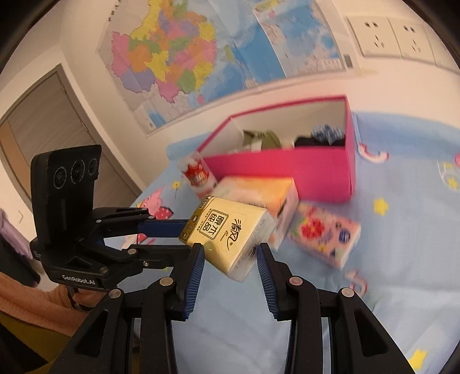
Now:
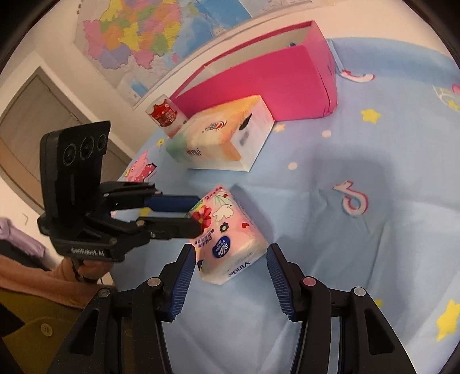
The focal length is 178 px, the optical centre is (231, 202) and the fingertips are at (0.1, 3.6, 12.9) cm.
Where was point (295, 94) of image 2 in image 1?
[324, 183]
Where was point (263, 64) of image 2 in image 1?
[305, 156]
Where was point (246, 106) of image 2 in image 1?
[282, 192]
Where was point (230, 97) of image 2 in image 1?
[263, 172]
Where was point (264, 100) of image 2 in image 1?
[295, 182]
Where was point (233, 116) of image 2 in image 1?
[272, 201]
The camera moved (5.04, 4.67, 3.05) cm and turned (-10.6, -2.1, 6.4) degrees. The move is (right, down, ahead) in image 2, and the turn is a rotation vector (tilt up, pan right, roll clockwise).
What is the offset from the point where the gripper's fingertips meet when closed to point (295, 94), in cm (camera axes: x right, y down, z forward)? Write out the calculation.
Match in image 1: (324, 183)
Lens distortion: too large to triangulate
Estimated depth ≈ 16.2 cm
Right of the camera ≈ 7.2 cm
Down from the camera ≈ -12.1 cm
Offset = (right, down, depth) − fingertips = (7.2, -12.1, 16.2) − (0.1, 3.6, 12.9) = (7.1, -15.7, 3.3) cm
Between the fingers? no
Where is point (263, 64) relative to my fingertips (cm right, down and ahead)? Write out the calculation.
Match in image 1: (305, 156)
Lens distortion: large, but it mostly cancels out here
Without the rotation = (305, 156) rotated by (10.6, 2.1, -6.4) degrees = (311, 108)
Disparity in x = 311 − 263 = 48 px
Pixels from centre = 311 − 231 = 80 px
Depth = (focal length × move right − pixels from centre × move ahead) / disparity = (178 × 5.04 − 80 × 3.05) / 48 = (897.12 − 244) / 48 = 653.12 / 48 = 13.6 cm
Right of the camera ≈ 3.2 cm
Down from the camera ≈ -13.8 cm
Offset = (right, down, depth) − fingertips = (3.2, -13.8, 13.6) − (0.1, 3.6, 12.9) = (3.1, -17.4, 0.7) cm
Between the fingers? no
